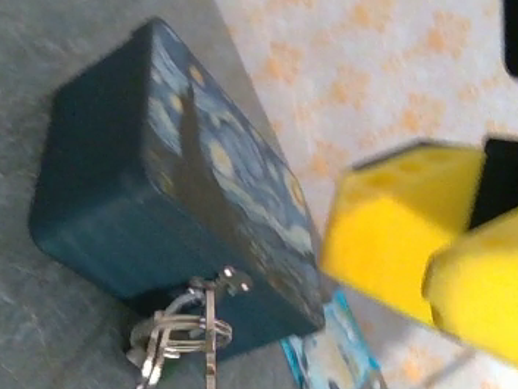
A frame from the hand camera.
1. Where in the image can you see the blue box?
x=122, y=181
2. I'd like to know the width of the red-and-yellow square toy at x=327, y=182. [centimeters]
I don't see any red-and-yellow square toy in this image.
